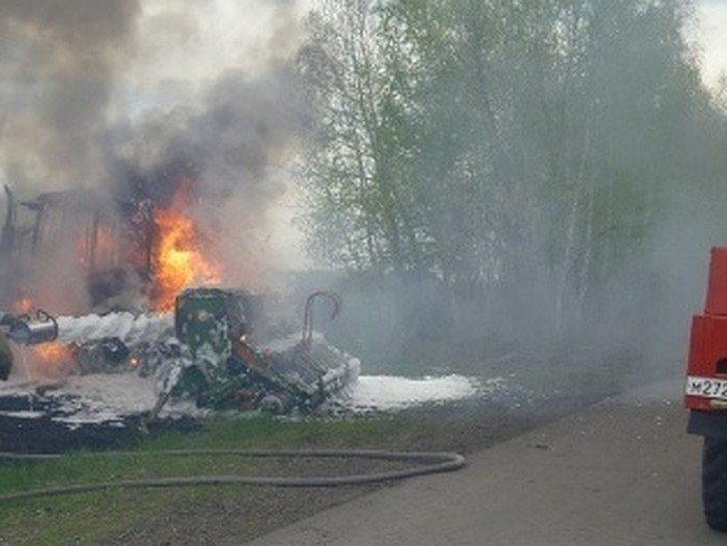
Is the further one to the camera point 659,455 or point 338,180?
point 338,180

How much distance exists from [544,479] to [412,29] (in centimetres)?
2554

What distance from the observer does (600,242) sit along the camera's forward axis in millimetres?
40218

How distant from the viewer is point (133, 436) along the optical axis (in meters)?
14.9

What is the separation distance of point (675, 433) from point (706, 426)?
643 cm

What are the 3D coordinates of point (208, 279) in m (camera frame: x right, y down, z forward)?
(-2.27, 0.09, 20.93)

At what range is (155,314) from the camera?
19.6 m

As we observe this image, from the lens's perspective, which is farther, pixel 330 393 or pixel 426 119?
pixel 426 119

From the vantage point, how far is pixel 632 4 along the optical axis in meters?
36.9

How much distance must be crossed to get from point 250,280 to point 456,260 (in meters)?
17.0

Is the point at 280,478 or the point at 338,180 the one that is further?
the point at 338,180

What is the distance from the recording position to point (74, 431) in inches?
591

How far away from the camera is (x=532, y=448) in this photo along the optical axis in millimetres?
13784

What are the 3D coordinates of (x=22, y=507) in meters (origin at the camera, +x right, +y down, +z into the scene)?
(-2.49, 1.72, 10.45)

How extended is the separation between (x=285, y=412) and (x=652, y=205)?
27.4 meters

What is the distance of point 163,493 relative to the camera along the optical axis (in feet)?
35.2

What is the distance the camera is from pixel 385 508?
33.3 feet

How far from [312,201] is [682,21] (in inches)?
473

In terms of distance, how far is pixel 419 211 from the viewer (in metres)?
38.0

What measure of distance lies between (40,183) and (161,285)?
2.79 m

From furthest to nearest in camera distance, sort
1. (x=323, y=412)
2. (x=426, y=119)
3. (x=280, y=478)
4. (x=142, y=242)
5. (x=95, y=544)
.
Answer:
(x=426, y=119)
(x=142, y=242)
(x=323, y=412)
(x=280, y=478)
(x=95, y=544)

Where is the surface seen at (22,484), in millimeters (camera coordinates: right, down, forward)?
(-2801, 1740, 11745)

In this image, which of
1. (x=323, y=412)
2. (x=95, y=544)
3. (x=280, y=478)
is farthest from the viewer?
(x=323, y=412)
